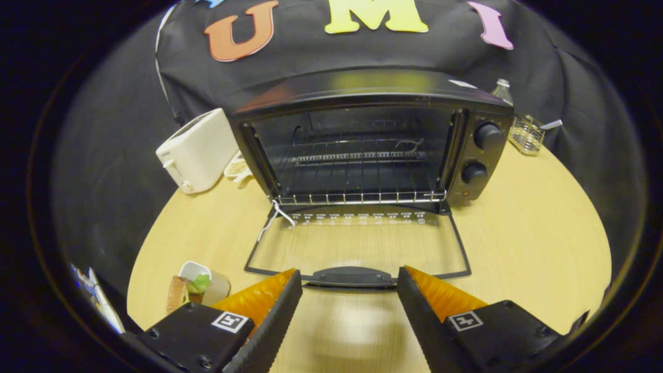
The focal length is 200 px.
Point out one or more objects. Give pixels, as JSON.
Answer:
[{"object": "toaster oven", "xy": [376, 149]}, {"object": "table", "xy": [525, 229]}]

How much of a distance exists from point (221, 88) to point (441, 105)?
2.652 feet

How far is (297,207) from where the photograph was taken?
0.30m

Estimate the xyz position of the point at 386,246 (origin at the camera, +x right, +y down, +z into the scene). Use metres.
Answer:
(0.070, 0.088, 0.241)

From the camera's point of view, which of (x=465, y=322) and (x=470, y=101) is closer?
(x=465, y=322)

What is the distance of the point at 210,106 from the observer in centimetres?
68.1

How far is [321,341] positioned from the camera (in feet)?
0.50

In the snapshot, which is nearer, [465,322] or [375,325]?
[465,322]

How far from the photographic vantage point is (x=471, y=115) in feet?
0.52

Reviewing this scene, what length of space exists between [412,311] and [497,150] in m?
0.22

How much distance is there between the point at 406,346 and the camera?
129 millimetres

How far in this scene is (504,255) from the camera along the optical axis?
7.05 inches

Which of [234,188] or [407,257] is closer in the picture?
[407,257]

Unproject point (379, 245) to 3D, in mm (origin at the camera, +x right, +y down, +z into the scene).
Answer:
(62, 87, 245)

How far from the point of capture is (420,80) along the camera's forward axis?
210mm

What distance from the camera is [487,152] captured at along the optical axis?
0.600 ft

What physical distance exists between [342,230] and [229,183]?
31.2 cm

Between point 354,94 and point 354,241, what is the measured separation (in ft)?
0.66
